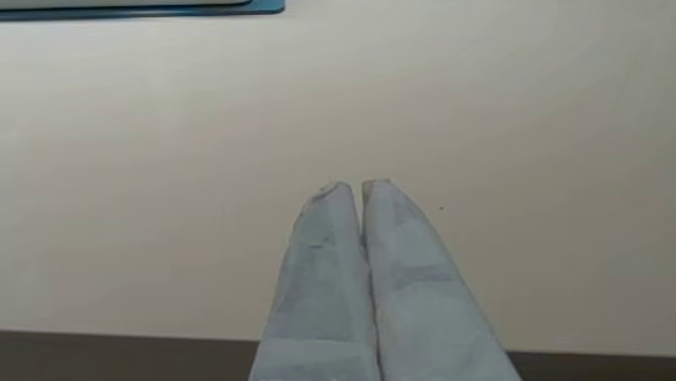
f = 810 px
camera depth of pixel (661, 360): 36.1 cm.
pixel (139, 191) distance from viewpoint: 42.8 cm.
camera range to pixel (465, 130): 48.2 cm.
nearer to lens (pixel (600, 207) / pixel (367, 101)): Pixel (600, 207).
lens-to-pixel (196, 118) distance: 48.3 cm.
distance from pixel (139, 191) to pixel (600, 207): 24.4 cm.
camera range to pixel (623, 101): 51.4 cm.
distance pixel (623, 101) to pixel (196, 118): 26.1 cm.
